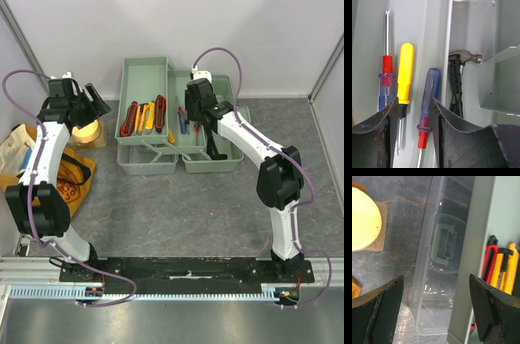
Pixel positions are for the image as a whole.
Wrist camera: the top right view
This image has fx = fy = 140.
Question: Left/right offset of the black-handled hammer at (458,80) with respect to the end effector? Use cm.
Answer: 9.3 cm to the right

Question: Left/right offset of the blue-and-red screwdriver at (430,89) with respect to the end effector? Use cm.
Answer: 2.0 cm to the right

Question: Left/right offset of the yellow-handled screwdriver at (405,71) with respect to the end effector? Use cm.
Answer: 1.1 cm to the left

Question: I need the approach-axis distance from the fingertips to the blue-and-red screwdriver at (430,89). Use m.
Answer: 0.024 m

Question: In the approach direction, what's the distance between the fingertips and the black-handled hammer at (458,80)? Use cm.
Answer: 10.6 cm

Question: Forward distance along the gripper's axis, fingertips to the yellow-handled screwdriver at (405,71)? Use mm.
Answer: 44 mm

